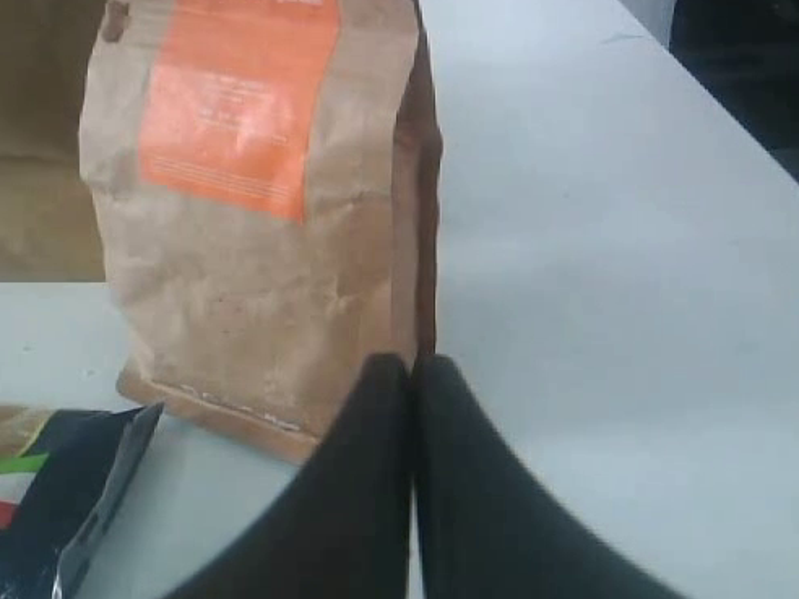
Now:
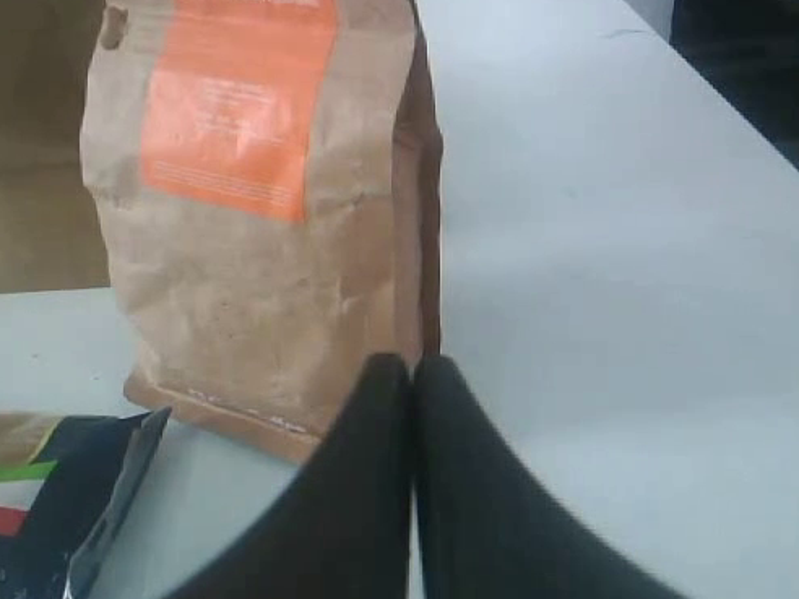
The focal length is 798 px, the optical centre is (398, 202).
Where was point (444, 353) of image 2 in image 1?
[440, 352]
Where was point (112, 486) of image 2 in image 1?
[104, 480]
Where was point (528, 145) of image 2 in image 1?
[526, 148]
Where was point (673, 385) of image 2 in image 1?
[666, 390]
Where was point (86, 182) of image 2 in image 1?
[83, 175]
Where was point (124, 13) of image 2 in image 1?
[125, 7]
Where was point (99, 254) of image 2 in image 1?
[95, 247]
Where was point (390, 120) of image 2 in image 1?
[391, 120]
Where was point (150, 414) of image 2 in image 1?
[143, 409]
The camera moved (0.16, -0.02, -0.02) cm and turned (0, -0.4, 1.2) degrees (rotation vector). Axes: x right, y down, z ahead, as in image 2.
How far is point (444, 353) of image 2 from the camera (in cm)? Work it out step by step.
Same point in image 1: (440, 352)
Lens distortion: small
Without the rotation = (440, 352) rotated by (0, 0.4, -1.2) degrees = (449, 351)
Disparity in x = 449 - 444 = 5 px, too small to triangulate
Depth ≈ 35.6 cm
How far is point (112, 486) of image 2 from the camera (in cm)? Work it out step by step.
Same point in image 1: (104, 480)
Lens distortion: small
Without the rotation = (104, 480) rotated by (0, 0.4, -1.2) degrees = (116, 485)
Disparity in x = 116 - 112 = 4 px, too small to triangulate
Depth ≈ 30.7 cm
